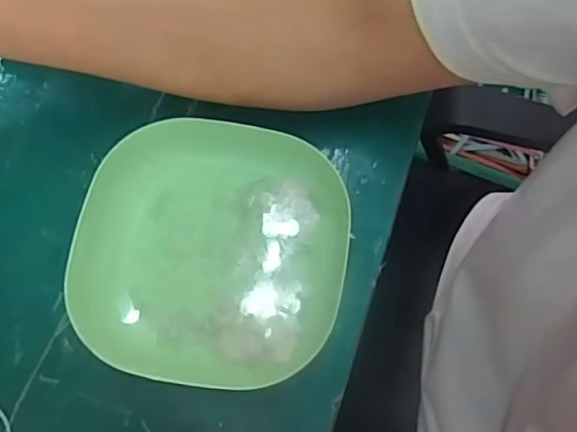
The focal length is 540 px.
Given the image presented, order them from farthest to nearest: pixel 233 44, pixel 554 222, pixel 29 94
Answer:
pixel 29 94 > pixel 554 222 > pixel 233 44

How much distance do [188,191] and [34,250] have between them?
0.094 m

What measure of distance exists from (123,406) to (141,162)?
134 millimetres

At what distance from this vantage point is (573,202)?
0.987ft

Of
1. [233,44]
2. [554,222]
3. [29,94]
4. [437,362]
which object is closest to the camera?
[233,44]

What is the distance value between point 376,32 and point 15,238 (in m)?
0.233

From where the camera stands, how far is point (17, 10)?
264 mm

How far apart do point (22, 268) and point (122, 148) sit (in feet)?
0.296

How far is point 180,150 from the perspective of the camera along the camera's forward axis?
12.49 inches

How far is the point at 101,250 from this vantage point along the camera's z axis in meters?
0.309

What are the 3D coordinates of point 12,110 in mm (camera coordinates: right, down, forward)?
(-171, -65, 345)

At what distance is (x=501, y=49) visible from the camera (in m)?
0.263

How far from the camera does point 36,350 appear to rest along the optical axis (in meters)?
0.305

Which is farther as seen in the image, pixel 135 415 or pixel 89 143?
pixel 89 143

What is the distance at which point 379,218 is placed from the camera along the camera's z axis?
0.330 m

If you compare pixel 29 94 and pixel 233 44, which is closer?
pixel 233 44

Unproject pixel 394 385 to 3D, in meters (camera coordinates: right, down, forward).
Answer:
(0.127, 0.203, 0.644)

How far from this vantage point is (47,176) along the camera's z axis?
0.332m

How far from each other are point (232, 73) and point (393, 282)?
455 millimetres

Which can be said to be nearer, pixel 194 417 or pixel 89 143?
pixel 194 417

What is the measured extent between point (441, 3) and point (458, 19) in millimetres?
11

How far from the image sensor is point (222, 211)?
324 millimetres

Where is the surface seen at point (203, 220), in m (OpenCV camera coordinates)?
(-0.050, 0.002, 0.323)
